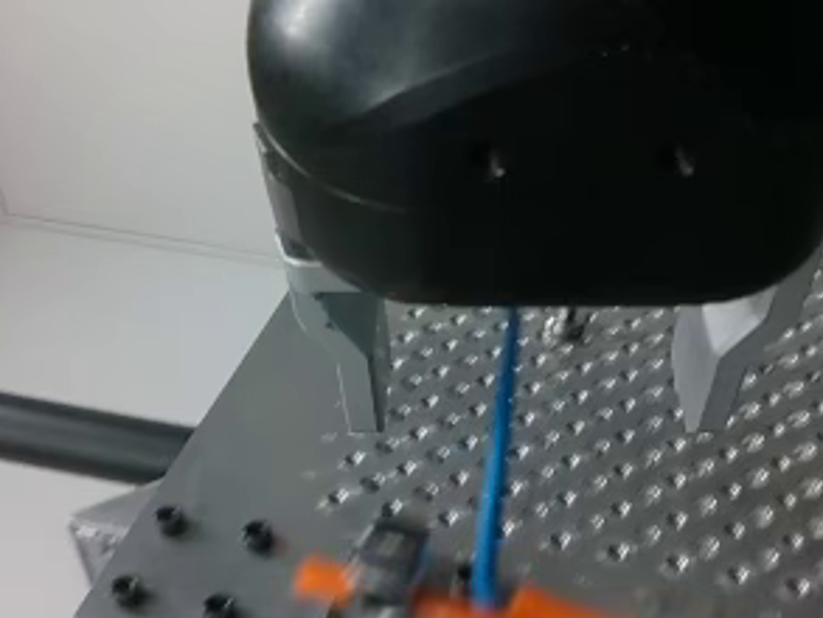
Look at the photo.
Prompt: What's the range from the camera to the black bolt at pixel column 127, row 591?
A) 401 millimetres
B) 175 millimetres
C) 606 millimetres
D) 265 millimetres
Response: D)

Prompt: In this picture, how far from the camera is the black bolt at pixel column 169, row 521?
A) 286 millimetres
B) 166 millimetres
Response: A)

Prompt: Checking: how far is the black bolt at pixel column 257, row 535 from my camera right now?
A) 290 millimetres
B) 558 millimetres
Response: A)

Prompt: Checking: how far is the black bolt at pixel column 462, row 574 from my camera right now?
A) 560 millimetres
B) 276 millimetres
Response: B)

